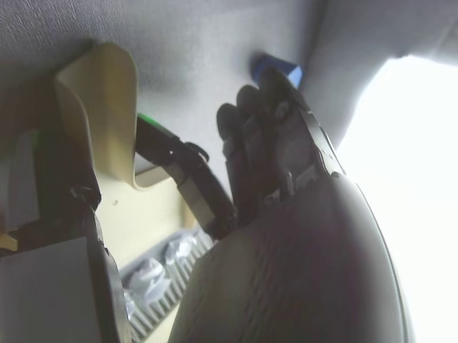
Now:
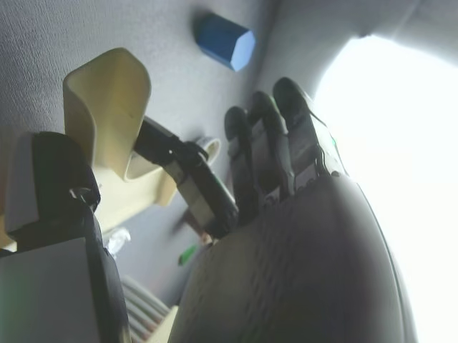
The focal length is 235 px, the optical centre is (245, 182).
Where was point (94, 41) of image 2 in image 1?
[185, 91]
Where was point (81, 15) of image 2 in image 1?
[179, 75]
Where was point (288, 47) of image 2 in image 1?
[328, 70]
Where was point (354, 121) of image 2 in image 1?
[396, 132]
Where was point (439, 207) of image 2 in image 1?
out of view
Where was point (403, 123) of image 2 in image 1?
[446, 133]
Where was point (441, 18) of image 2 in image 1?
out of view
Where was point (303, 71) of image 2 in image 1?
[343, 90]
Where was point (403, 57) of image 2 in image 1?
[441, 73]
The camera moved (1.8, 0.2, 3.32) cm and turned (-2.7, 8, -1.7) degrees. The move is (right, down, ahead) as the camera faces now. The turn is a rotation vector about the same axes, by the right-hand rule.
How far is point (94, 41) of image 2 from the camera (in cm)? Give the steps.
Same point in image 1: (185, 91)
Lens distortion: small
With the camera's turn undone = (185, 91) rotated by (2.7, -8, 1.7) degrees = (150, 71)
Shift in x = 150 − 94 = 56 px
Pixels from centre = 150 − 245 = -95 px
Depth = (focal length × move right − pixels from centre × move ahead) ÷ shift = (235 × 1.8 − (-95) × 3.32) ÷ 56 = (423 − (-315.4)) ÷ 56 = 738.4 ÷ 56 = 13.2 cm
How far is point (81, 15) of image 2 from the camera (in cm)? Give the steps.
Same point in image 1: (179, 75)
Lens distortion: small
With the camera's turn undone = (179, 75) rotated by (2.7, -8, 1.7) degrees = (144, 53)
Shift in x = 144 − 81 = 63 px
Pixels from centre = 144 − 245 = -101 px
Depth = (focal length × move right − pixels from centre × move ahead) ÷ shift = (235 × 1.8 − (-101) × 3.32) ÷ 63 = (423 − (-335.32)) ÷ 63 = 758.32 ÷ 63 = 12.0 cm
